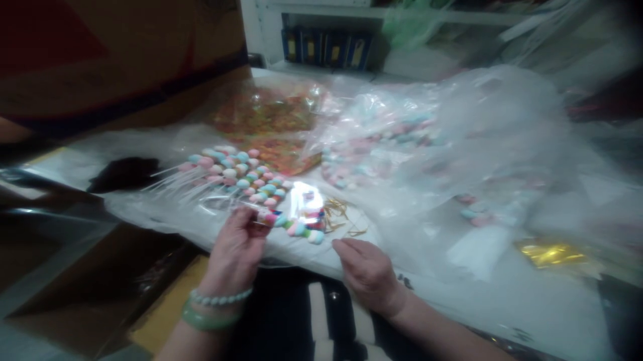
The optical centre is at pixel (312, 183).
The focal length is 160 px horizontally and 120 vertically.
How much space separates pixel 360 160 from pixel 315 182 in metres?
0.14

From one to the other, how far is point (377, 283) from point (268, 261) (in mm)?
215

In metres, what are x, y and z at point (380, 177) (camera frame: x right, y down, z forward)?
(0.135, -0.015, 0.316)

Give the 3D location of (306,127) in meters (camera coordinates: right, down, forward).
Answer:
(-0.020, -0.260, 0.571)

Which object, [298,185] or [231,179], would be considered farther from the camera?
[298,185]

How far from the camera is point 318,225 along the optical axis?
1.175 ft

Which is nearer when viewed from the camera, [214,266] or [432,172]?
[214,266]

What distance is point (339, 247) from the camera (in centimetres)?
23.7

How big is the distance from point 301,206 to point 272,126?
417mm

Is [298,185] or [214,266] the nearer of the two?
[214,266]

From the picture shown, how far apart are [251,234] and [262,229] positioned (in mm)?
29

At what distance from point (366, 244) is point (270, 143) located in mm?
455

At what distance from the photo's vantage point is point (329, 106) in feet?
1.67

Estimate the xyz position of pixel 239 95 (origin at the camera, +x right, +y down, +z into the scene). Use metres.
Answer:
(-0.249, -0.395, 0.544)

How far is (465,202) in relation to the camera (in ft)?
1.38

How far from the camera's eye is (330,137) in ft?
1.48

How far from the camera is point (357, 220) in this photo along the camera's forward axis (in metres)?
0.38

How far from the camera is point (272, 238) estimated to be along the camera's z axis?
0.34 meters

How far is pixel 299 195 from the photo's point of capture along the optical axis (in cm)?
41.0

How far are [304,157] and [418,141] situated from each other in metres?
0.31

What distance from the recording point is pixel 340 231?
361mm
